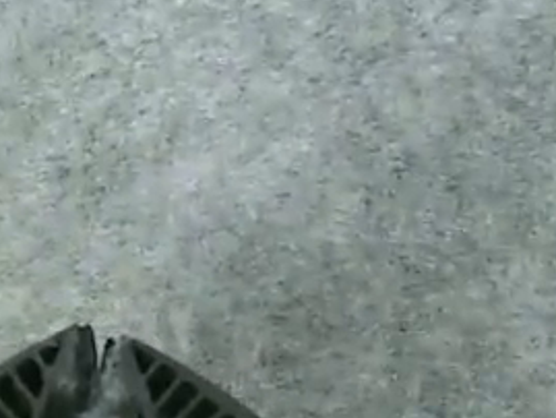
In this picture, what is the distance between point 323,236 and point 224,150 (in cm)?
3.3

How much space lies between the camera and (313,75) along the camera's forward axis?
0.226 metres

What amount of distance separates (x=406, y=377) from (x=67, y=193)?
0.294 ft

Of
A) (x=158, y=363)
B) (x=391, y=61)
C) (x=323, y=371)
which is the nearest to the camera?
(x=158, y=363)

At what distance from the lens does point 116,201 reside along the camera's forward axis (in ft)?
0.712

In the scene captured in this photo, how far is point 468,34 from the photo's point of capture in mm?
225

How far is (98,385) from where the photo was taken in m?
0.130

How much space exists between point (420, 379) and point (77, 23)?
128 mm

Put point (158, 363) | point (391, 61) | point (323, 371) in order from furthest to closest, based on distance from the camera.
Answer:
1. point (391, 61)
2. point (323, 371)
3. point (158, 363)

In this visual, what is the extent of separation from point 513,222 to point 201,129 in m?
0.074

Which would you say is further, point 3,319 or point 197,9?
point 197,9

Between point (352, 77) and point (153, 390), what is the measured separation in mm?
118

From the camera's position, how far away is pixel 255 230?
20.9cm

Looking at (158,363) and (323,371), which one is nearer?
(158,363)

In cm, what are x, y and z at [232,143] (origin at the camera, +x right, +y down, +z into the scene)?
(-1.1, -1.5, 22.0)

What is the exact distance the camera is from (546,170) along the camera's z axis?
207 millimetres

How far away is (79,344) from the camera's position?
5.28 inches

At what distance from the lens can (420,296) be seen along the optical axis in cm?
19.8

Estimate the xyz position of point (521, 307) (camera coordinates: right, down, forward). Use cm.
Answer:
(4.8, 2.0, 19.4)

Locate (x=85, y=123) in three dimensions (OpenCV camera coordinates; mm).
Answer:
(-48, -21, 229)

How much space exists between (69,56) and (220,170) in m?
0.056

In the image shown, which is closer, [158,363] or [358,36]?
[158,363]

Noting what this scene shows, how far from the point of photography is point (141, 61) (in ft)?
0.772
